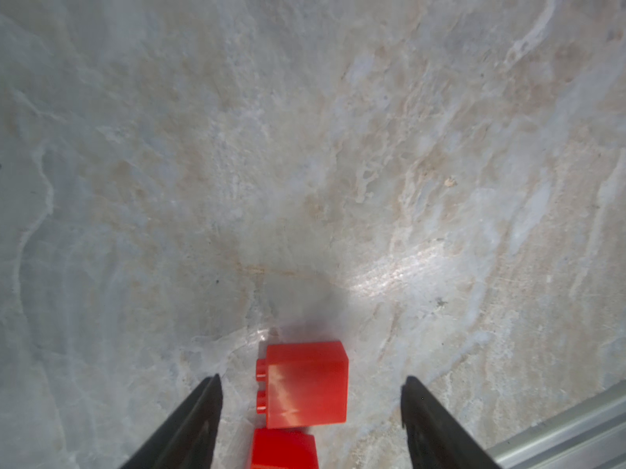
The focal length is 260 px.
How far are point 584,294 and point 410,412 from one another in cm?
14.0

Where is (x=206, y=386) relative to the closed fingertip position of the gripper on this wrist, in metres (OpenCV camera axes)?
(-0.033, -0.006, -0.008)

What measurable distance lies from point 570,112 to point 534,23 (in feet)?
0.14

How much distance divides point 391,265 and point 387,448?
10.1cm

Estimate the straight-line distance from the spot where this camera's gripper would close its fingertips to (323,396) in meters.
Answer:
0.04

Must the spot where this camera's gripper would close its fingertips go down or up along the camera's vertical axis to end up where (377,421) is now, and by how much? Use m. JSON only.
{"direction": "down", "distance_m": 0.045}

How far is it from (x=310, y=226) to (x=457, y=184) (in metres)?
0.07

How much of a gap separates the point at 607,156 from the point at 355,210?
13.7cm

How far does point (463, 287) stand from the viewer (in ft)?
0.46

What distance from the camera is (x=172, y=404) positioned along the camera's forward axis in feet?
0.42

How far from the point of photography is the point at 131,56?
0.11 metres

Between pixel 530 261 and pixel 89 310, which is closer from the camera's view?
pixel 89 310

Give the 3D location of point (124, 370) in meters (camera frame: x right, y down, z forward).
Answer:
(-0.090, 0.061, 0.124)

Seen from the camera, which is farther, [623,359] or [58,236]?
[623,359]

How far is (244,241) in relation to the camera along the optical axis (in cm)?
12.2

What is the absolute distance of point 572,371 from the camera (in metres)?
0.16

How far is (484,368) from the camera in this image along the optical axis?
14.9 cm

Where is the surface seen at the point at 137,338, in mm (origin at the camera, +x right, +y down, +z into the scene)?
(-83, 46, 122)

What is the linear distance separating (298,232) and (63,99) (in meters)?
0.11

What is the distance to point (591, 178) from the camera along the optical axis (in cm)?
14.0

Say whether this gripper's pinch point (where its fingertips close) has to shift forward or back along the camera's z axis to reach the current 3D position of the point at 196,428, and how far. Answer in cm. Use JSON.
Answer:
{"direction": "back", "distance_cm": 2.1}

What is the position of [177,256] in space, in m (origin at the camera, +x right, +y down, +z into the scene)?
(-0.062, 0.010, 0.119)

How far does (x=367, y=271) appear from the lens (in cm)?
13.2

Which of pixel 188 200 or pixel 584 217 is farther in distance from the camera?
pixel 584 217

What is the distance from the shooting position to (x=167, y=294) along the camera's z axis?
0.12 m
